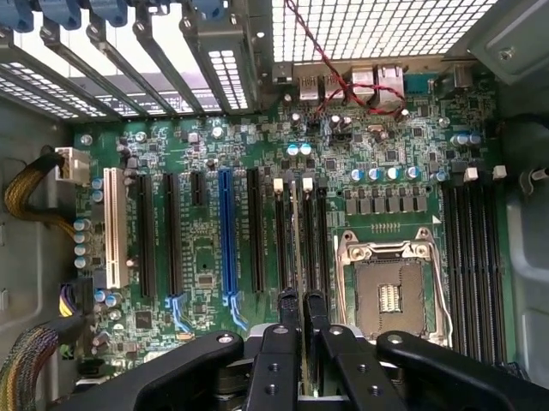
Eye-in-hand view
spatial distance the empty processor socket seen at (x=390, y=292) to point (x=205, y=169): 16.4 cm
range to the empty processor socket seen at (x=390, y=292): 24.5 cm
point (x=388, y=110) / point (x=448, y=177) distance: 6.7 cm
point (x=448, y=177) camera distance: 24.8 cm
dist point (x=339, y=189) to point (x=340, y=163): 1.9 cm
